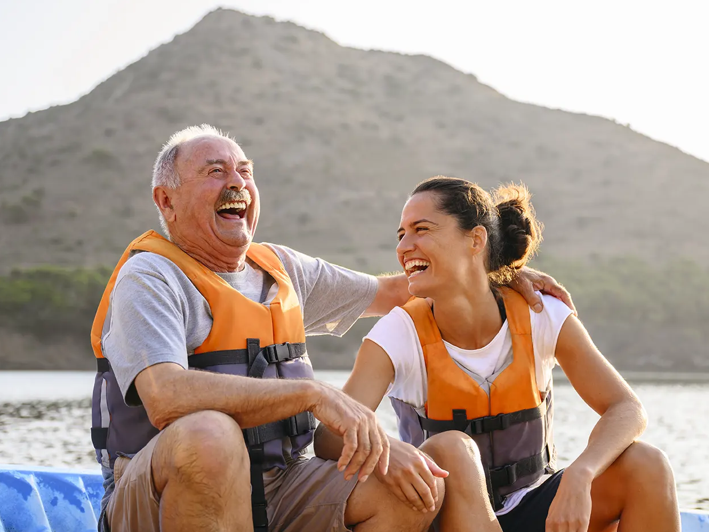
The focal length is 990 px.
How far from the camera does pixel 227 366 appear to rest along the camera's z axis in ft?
8.87

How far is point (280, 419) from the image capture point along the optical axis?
2.51m

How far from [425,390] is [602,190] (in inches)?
2943

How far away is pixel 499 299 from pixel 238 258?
2.69ft

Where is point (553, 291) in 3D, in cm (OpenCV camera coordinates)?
(64, 8, 315)

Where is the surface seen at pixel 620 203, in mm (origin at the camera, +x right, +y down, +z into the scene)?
(19636, -4646, 72350)

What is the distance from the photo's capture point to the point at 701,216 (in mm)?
69817

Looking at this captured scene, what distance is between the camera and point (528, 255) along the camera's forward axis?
3.27 meters

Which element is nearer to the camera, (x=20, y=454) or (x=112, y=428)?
(x=112, y=428)

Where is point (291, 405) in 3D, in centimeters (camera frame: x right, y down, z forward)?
(-16, 34, 245)

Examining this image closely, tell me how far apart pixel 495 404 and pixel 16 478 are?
7.81ft

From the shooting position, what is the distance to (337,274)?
11.2 feet

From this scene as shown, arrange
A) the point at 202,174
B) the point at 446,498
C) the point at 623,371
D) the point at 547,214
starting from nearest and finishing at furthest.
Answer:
1. the point at 446,498
2. the point at 202,174
3. the point at 623,371
4. the point at 547,214

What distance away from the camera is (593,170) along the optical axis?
258 feet

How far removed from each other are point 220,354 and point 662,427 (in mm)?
20919

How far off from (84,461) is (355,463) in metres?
13.4

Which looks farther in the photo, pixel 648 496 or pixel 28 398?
pixel 28 398

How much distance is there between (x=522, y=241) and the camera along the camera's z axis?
125 inches

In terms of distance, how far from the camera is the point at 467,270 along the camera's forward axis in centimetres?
302

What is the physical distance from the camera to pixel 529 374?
9.53 feet

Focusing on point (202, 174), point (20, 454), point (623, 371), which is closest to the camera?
point (202, 174)

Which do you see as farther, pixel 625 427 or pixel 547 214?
pixel 547 214

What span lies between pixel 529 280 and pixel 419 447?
667 millimetres
